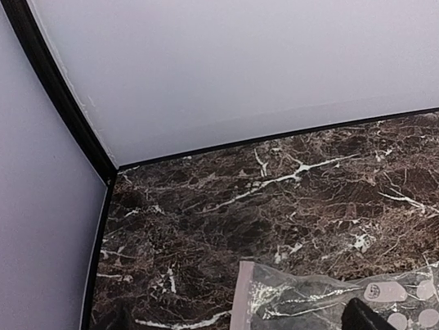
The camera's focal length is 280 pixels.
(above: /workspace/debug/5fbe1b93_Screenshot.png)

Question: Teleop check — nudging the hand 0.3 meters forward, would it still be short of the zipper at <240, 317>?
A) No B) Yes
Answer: A) No

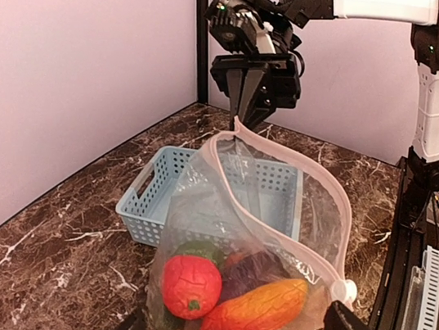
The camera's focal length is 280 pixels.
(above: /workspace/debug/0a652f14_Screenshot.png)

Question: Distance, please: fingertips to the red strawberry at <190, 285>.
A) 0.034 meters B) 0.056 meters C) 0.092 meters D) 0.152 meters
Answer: D) 0.152 meters

